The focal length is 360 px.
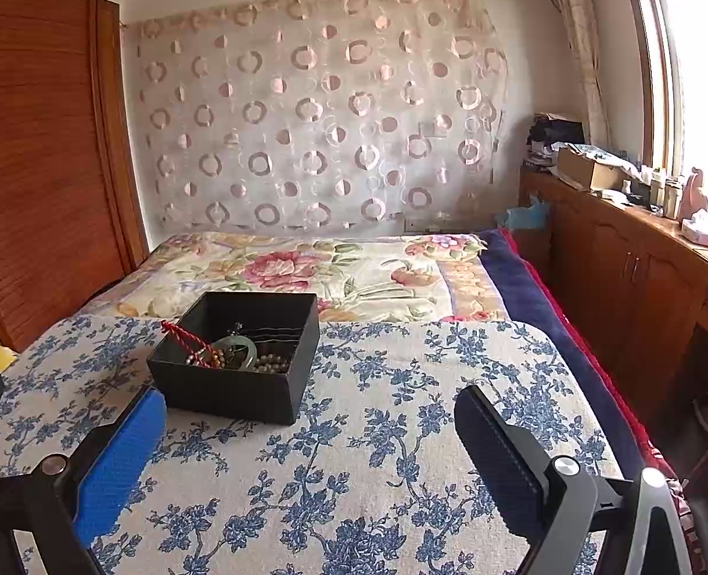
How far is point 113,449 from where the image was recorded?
0.066 metres

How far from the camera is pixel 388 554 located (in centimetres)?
17.5

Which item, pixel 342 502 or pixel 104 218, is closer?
pixel 342 502

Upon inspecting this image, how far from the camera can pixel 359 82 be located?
180.1 centimetres

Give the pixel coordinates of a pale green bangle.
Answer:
(239, 349)

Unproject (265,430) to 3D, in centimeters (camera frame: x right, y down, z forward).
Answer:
(-7.0, 11.7, 27.0)

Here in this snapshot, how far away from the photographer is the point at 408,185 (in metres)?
2.073

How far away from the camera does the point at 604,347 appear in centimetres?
123.0

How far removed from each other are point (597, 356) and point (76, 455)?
1.684 meters

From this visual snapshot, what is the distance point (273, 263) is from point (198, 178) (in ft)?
3.875

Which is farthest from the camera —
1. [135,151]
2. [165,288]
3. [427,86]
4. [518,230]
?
[135,151]

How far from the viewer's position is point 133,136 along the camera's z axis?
6.170 ft

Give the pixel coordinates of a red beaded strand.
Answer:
[191, 341]

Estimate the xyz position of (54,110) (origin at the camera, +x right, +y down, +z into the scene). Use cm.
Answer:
(-96.1, -60.1, 75.5)

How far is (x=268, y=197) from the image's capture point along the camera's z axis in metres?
2.108

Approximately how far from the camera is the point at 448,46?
167.3 centimetres

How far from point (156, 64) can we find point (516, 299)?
7.636 ft

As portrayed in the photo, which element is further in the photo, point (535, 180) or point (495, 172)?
point (495, 172)

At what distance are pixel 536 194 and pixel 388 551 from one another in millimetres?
2066
